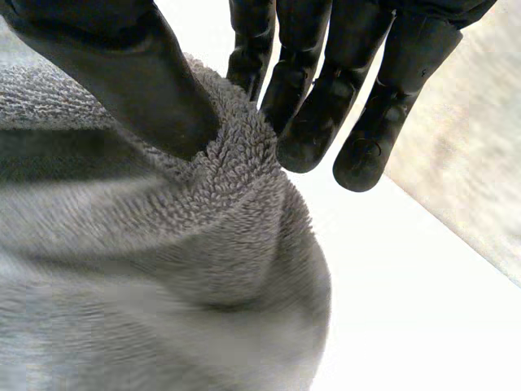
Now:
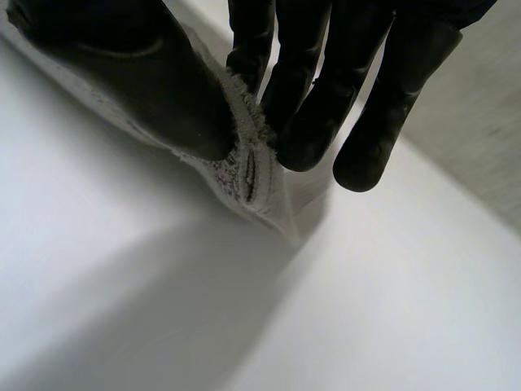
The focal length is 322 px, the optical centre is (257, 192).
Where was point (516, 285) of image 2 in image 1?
out of view
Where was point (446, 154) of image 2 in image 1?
out of view
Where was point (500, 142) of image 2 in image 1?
out of view
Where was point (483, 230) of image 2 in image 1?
out of view
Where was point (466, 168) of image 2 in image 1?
out of view
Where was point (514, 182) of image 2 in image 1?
out of view
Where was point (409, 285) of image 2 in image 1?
out of view
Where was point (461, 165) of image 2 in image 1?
out of view
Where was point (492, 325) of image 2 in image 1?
out of view
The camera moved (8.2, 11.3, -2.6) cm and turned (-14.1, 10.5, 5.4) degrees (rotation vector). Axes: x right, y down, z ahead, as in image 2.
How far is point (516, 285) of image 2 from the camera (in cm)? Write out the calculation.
Same point in image 1: out of view, so can't triangulate
Estimated depth ≈ 47.4 cm
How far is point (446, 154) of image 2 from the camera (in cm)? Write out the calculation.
Same point in image 1: out of view, so can't triangulate
Estimated depth ≈ 58.7 cm
